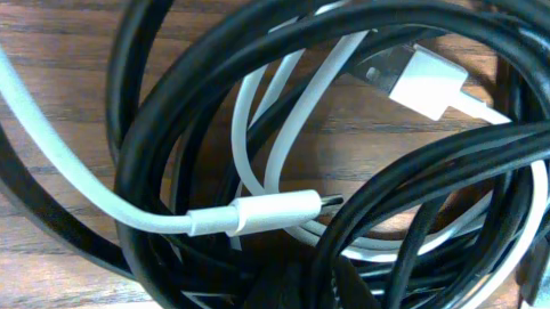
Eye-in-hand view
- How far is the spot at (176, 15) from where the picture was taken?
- ~3.1 in
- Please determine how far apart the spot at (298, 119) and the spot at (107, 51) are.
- ~1.7 in
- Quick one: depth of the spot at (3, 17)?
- ~3.0 in
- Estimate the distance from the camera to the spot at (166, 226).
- ~2.8 in
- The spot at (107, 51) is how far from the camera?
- ~3.1 in
